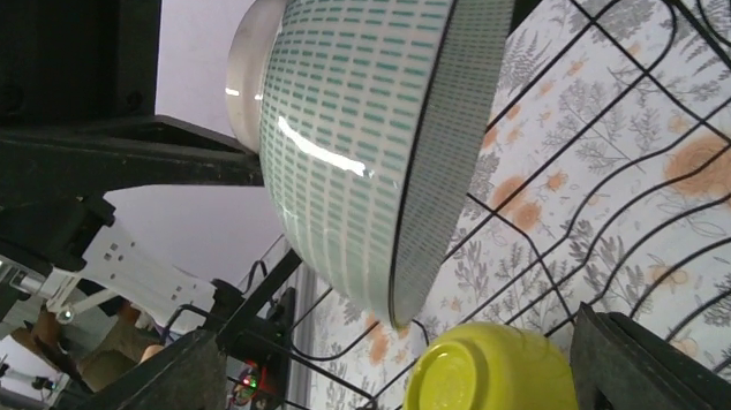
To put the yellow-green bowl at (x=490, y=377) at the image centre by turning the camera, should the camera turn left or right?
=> Right
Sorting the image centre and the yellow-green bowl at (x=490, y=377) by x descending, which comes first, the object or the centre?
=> The object
